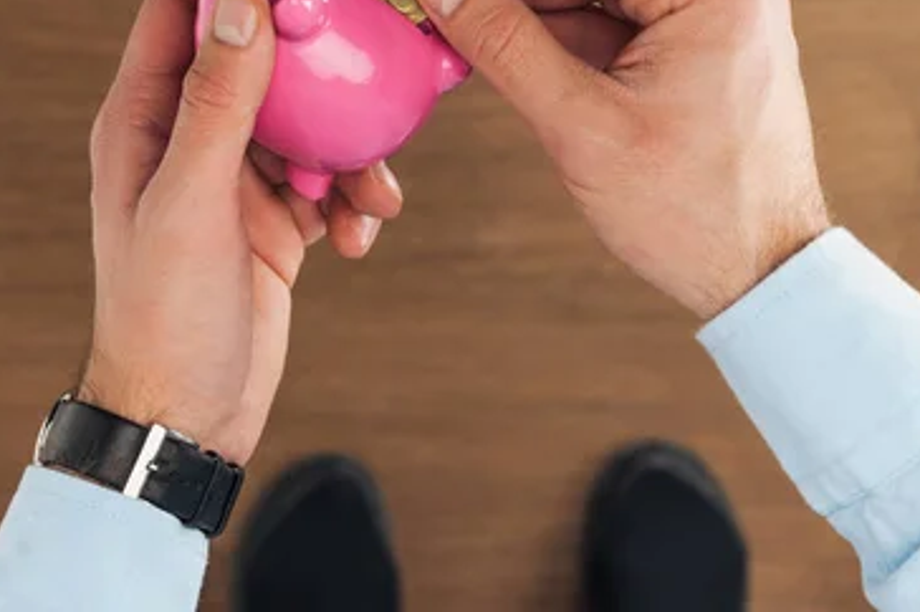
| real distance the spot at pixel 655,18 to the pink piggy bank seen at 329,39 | 106mm. |
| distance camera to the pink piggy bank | 589mm. |
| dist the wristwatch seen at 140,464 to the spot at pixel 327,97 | 136mm. |
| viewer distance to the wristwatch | 619mm. |
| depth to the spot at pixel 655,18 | 604mm. |
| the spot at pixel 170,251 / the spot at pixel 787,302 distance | 200mm. |
